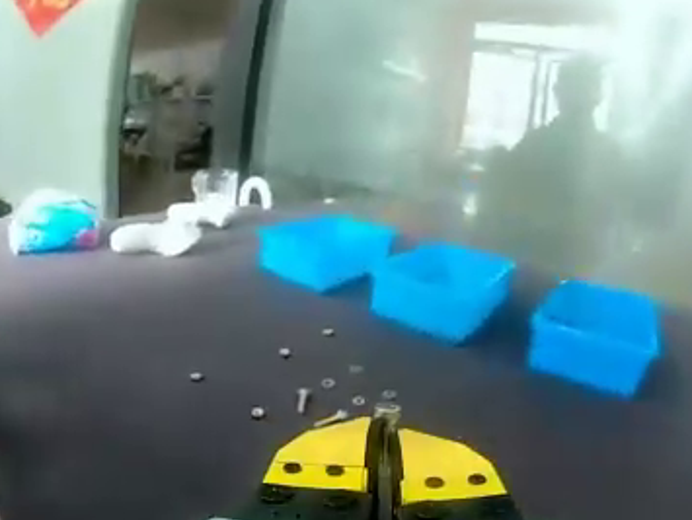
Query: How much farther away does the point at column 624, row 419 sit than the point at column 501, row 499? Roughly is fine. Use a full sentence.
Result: Along the optical axis, the point at column 624, row 419 is offset behind the point at column 501, row 499 by 183 mm.
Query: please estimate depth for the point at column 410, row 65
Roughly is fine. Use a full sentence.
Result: From the viewpoint of this photo, the point at column 410, row 65 is 682 mm away.
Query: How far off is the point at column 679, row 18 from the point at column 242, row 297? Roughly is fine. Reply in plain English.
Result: Straight-line distance, the point at column 242, row 297 to the point at column 679, row 18: 714 mm.
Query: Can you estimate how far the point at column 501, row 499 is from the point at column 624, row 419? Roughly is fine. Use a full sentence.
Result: The distance from the point at column 624, row 419 to the point at column 501, row 499 is 272 mm.
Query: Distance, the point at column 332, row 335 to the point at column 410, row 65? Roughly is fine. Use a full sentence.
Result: In the real scene, the point at column 332, row 335 and the point at column 410, row 65 are separated by 536 mm, point to point.
